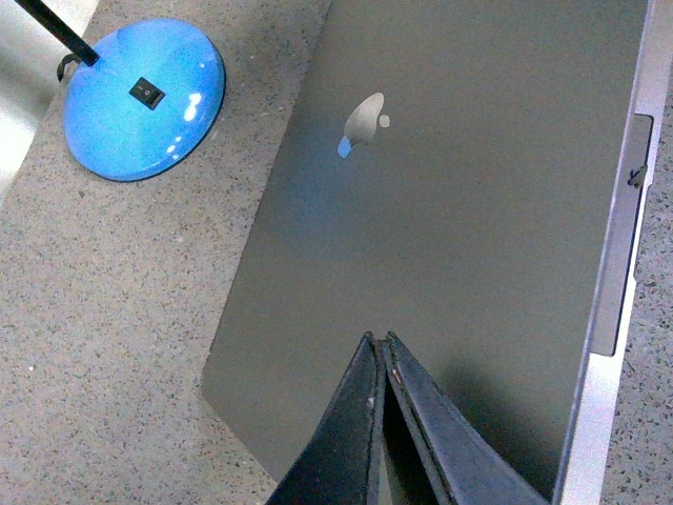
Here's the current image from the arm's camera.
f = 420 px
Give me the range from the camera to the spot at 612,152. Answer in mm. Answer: Approx. 102 mm.
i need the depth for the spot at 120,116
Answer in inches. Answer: Approx. 11.9 in.
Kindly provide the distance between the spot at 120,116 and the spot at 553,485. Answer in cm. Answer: Approx. 33.1 cm.
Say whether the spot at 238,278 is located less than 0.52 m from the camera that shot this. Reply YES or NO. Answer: YES.
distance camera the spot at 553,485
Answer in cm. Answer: Approx. 9.0 cm.
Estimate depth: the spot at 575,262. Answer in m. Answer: Approx. 0.101 m.
